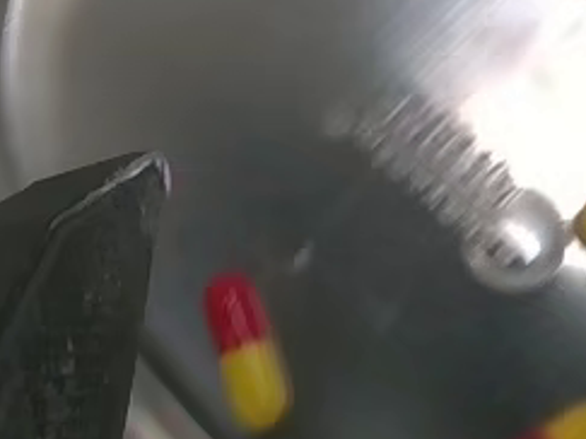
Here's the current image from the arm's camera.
1. How long would the red-yellow capsule at (256, 384) be if I held it up to a ruler?
2.3 centimeters.
2. What's the depth to the red-yellow capsule at (256, 384)?
13.8 centimeters.
